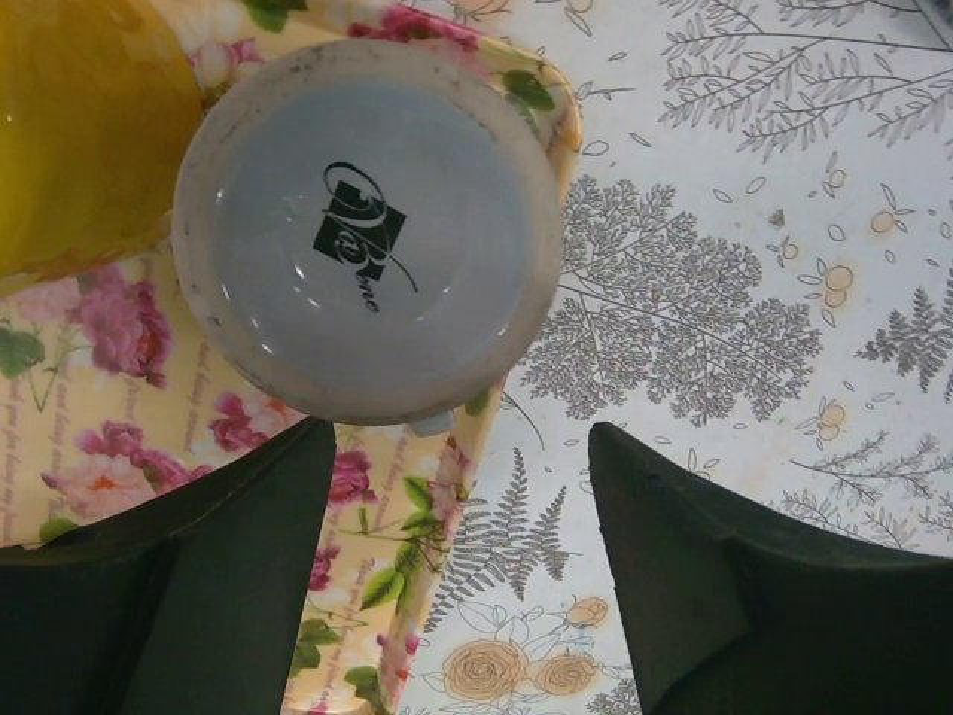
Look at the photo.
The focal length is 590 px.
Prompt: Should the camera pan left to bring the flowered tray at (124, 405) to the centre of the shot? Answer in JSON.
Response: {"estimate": "yes"}

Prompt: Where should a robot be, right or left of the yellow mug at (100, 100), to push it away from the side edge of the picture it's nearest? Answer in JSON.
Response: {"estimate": "left"}

